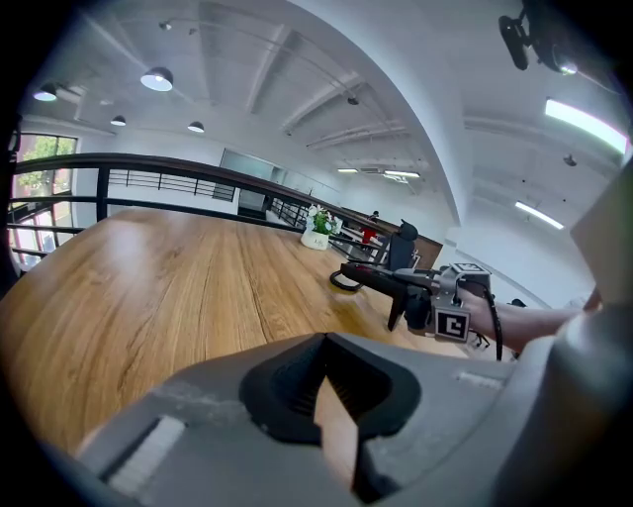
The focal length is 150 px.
the spot at (189, 291) vs the telephone seen at (372, 279) farther:
the telephone seen at (372, 279)
the spot at (349, 294)-the spot at (331, 133) closer to camera:
the spot at (349, 294)
the spot at (214, 158) depth value:
3.82 metres
distance camera to the spot at (202, 138):
3.27 metres
range to the spot at (320, 263):
0.55 metres
the telephone seen at (372, 279) to the spot at (331, 133) dist:
5.44 metres
sensor-to-spot at (321, 146) distance:
4.71 metres
point-to-point distance the spot at (202, 138)–the spot at (349, 294):
6.16 metres
